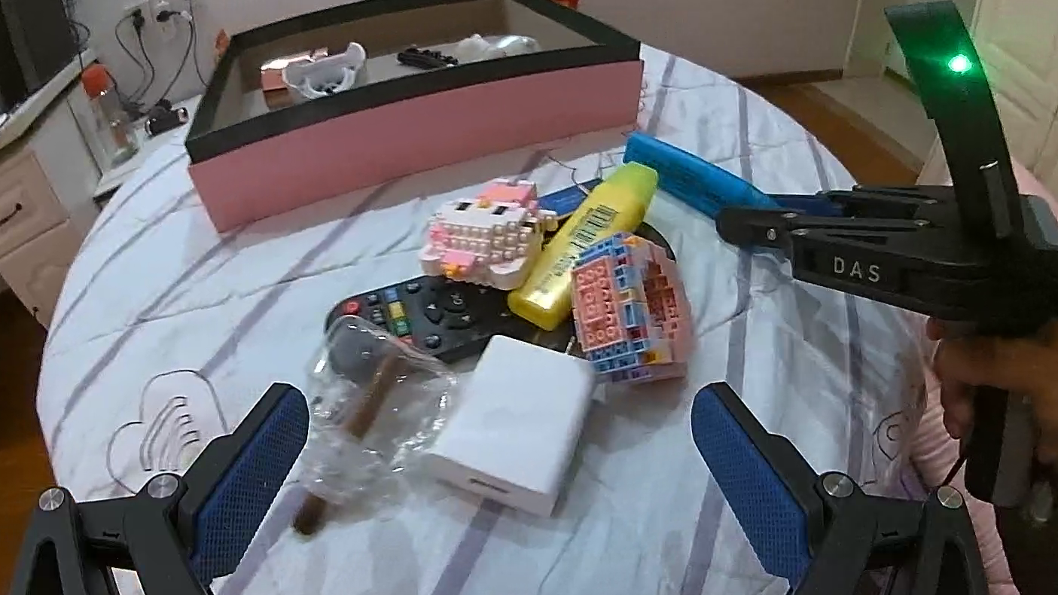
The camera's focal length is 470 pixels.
Q1. Should a rope on the pink storage box at (x=257, y=160) be pulled leftwards to centre it in the frame?
A1. no

Q2. After mirroring the image top-to-bottom, is the pink storage box at (x=257, y=160) on the left or right side?
A2. left

